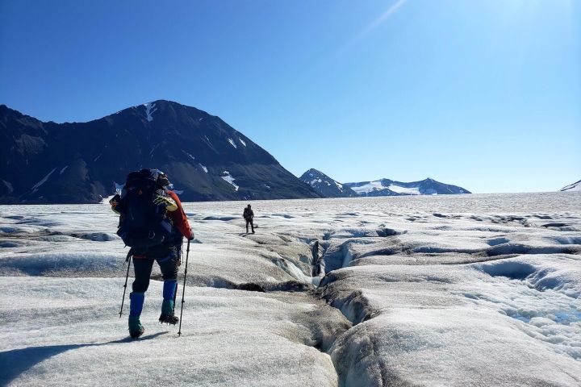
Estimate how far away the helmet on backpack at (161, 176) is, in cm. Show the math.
Edge pixels: (150, 169), (172, 188)
Physical size ≈ 45.5 cm
Size in pixels = √((172 - 150)² + (188 - 169)²) = 29 px
Focal length ≈ 350 px
Distance = focal length × physical size / size in pixels = 350 × 45.5 / 29 = 549.1 cm
